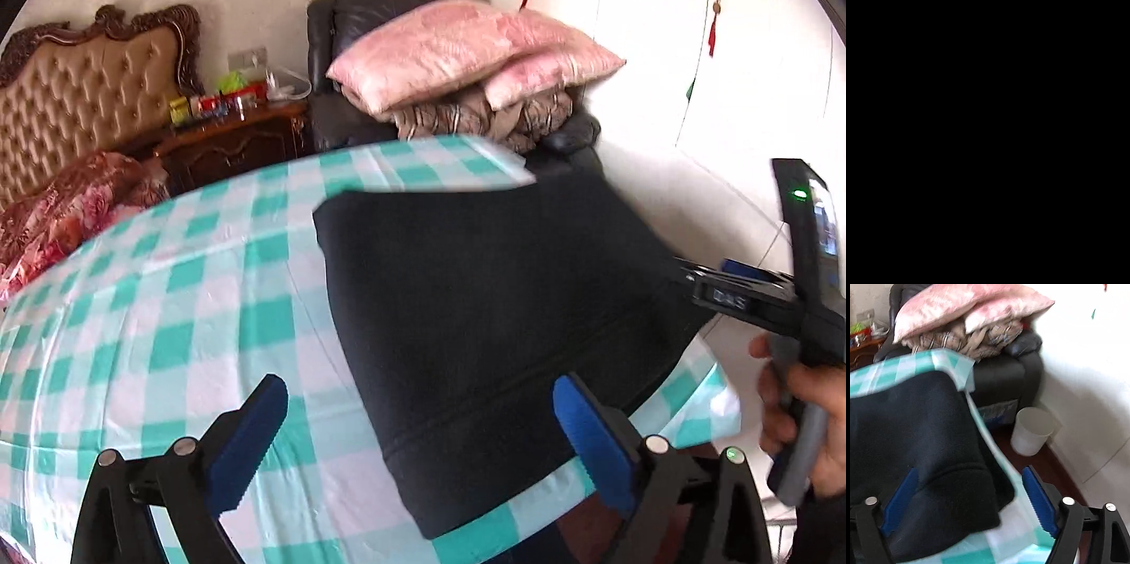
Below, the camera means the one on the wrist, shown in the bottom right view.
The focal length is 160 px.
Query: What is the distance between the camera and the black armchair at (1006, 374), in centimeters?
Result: 78.3
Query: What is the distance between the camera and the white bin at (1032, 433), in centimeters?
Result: 85.9
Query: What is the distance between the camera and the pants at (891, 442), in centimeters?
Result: 17.5
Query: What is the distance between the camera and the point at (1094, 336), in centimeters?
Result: 53.3
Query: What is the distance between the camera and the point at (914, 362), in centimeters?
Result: 42.4
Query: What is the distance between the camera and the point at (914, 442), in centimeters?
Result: 17.7
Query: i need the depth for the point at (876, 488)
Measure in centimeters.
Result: 13.7
